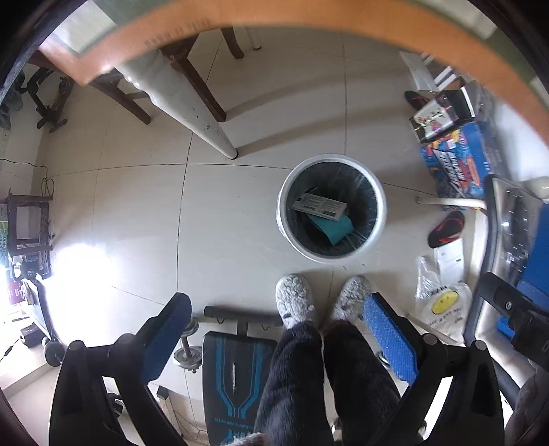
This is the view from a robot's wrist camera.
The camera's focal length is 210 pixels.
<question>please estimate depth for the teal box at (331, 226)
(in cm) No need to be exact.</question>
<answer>55 centimetres.</answer>
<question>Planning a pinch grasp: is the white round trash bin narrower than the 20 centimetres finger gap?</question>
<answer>Nope.</answer>
